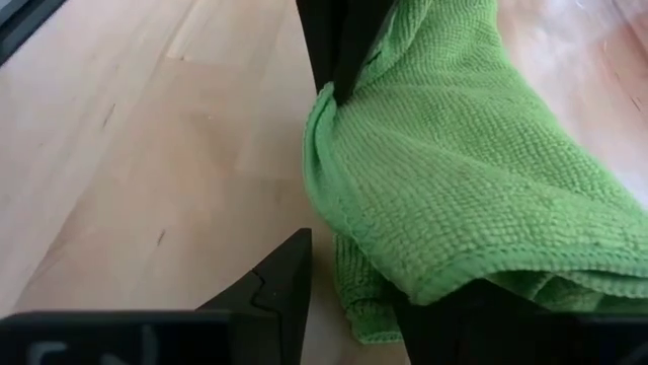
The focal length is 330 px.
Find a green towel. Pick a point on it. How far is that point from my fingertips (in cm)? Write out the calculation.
Where the fingertips would meet: at (353, 240), depth ≈ 10.9 cm
Green towel: at (460, 194), depth ≈ 7.8 cm
Forward = object depth - fingertip depth = 7.8 - 10.9 = -3.1 cm
Right of the fingertips ≈ 2.2 cm
Down from the fingertips ≈ -1.6 cm
Distance = sqrt(forward^2 + right^2 + down^2) = sqrt((-3.1)^2 + 2.2^2 + (-1.6)^2) = 4.1 cm
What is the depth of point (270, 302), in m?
0.06
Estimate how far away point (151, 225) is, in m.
0.11
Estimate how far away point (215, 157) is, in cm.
12.4
